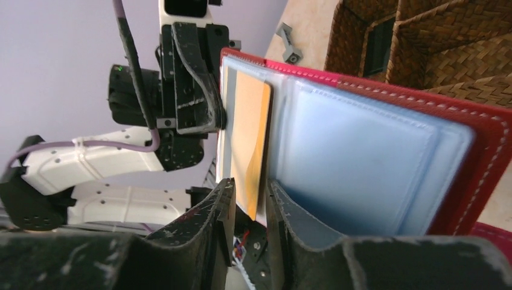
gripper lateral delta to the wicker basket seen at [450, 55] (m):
right: 0.246
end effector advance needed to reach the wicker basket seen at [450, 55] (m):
0.211
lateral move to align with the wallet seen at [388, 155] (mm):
right: 51
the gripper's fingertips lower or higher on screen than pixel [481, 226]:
higher
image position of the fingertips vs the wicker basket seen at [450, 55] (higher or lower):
lower
